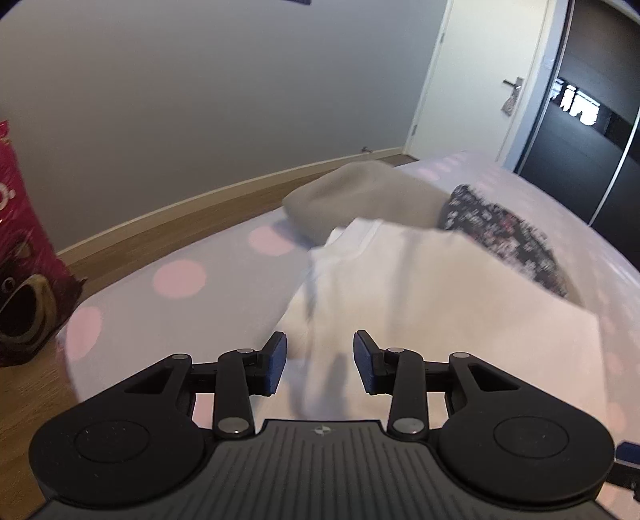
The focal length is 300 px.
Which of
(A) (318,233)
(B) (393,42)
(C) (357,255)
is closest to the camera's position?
(C) (357,255)

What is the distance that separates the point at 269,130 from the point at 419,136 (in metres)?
1.418

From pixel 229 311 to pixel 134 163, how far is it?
0.961m

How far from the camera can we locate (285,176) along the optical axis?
1557 millimetres

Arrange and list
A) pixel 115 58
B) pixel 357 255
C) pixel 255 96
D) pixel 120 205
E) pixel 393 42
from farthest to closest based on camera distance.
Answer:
1. pixel 393 42
2. pixel 255 96
3. pixel 120 205
4. pixel 115 58
5. pixel 357 255

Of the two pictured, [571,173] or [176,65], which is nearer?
[176,65]

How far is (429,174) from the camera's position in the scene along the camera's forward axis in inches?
31.40

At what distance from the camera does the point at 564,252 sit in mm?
658

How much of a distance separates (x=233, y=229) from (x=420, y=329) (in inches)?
13.00

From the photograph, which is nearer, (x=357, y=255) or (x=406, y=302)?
(x=406, y=302)

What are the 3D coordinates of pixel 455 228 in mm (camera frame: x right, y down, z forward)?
(162, -54, 345)

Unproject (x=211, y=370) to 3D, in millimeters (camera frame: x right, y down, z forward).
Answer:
(-37, 33, 91)

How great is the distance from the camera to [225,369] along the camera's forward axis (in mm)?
88

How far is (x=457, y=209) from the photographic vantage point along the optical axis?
385 mm

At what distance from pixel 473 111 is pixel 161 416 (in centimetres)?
241.8

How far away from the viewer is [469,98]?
177.2 cm

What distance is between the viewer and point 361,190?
0.449m

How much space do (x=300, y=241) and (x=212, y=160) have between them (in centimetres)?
97.7

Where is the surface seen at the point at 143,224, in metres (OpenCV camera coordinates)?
(-0.747, -0.198, 1.079)

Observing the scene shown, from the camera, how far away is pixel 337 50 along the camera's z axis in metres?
1.227

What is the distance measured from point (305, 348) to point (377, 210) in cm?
30.2

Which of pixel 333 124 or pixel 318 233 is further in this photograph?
pixel 333 124

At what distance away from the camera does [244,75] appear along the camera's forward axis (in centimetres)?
101.2
